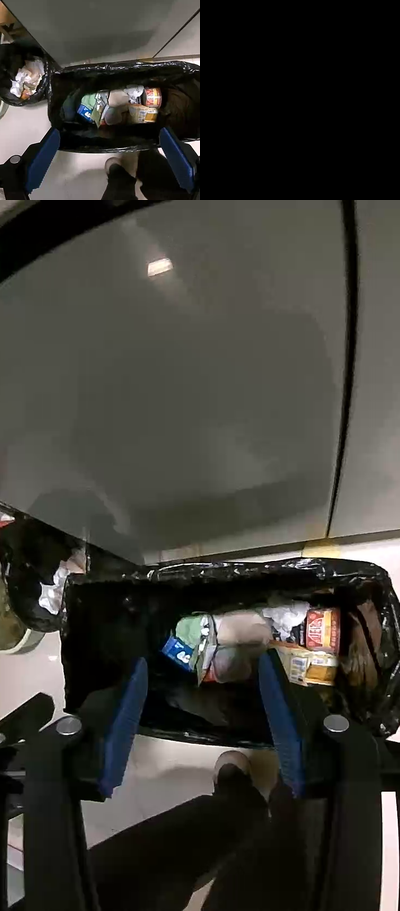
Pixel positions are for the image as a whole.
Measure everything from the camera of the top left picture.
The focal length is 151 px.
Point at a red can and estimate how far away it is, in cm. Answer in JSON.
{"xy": [152, 96], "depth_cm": 62.6}
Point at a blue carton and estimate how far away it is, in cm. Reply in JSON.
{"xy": [86, 112], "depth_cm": 60.2}
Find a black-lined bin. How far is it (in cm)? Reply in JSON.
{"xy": [190, 71], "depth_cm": 35.1}
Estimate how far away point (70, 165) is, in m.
0.64
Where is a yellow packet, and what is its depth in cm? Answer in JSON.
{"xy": [142, 114], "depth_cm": 64.2}
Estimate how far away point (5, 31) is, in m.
0.57
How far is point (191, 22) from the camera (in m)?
0.33
